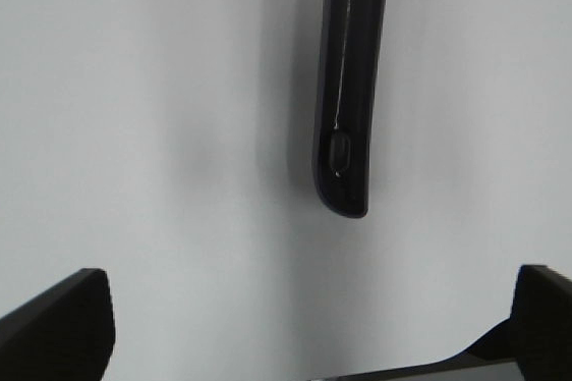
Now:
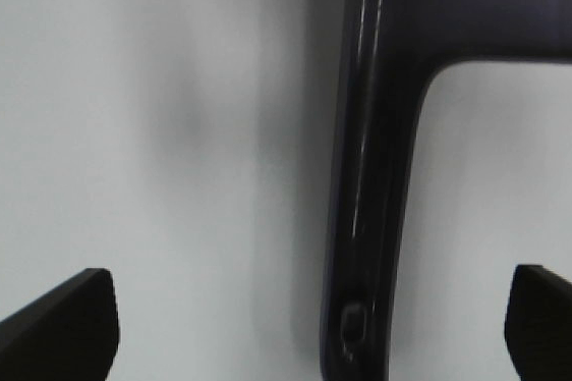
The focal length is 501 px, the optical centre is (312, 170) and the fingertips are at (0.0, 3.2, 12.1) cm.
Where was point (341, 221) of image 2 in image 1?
[329, 71]
